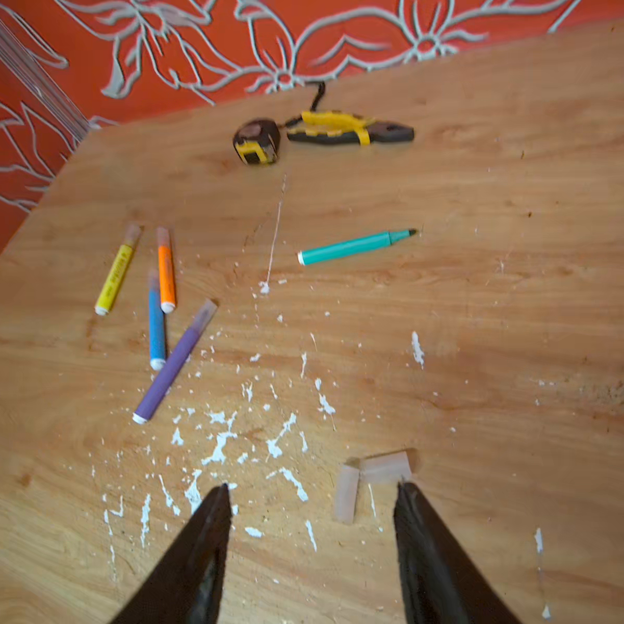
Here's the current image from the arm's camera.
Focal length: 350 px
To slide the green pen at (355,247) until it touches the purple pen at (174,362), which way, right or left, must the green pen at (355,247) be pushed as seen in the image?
left
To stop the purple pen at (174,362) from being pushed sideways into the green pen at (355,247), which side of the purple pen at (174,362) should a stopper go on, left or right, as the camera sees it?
right
